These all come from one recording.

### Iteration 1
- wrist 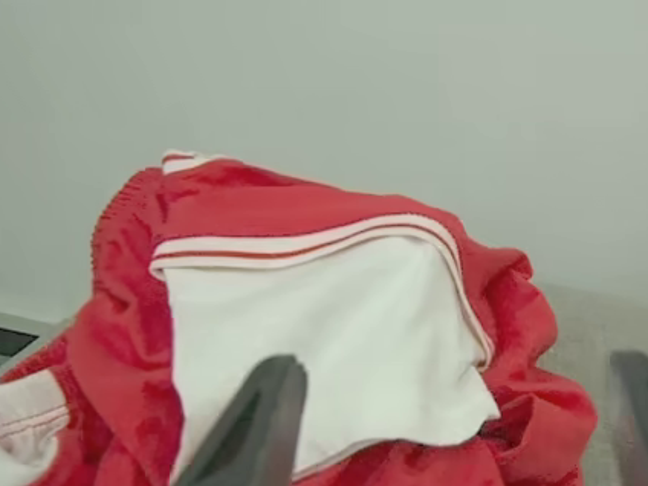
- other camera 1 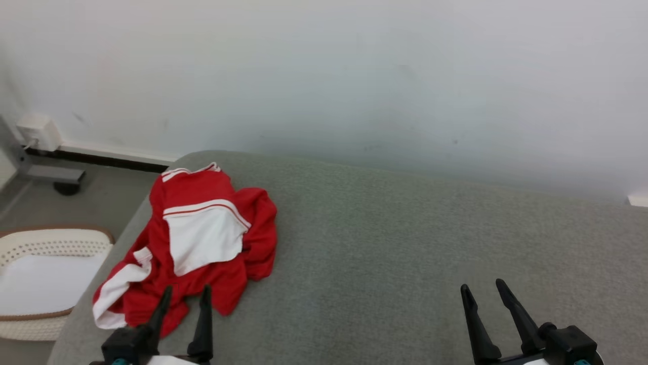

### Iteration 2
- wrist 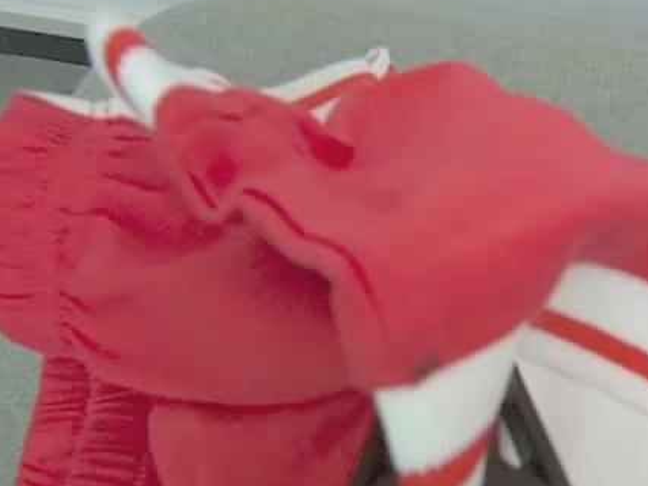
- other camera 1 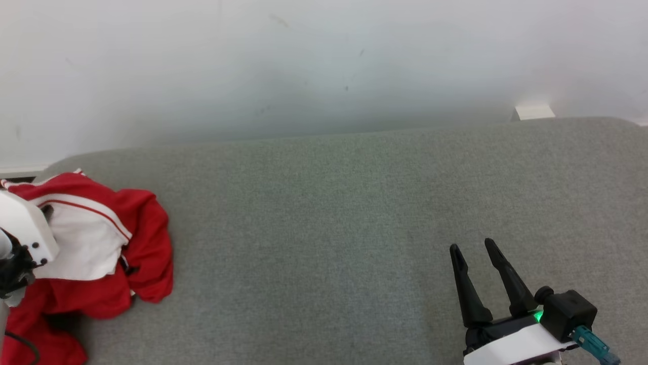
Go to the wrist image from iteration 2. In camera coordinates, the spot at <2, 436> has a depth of 22.9 cm.
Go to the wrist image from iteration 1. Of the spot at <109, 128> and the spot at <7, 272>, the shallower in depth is the spot at <109, 128>.
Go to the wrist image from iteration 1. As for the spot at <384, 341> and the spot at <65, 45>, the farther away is the spot at <65, 45>.
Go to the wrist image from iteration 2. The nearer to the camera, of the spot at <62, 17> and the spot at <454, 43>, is the spot at <454, 43>.
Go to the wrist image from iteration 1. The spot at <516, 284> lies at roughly 30.2 cm from the camera.
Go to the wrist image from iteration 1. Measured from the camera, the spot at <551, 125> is 62.6 cm away.
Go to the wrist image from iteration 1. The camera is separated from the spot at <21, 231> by 84.1 cm.
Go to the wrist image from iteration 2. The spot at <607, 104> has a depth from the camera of 28.5 cm.
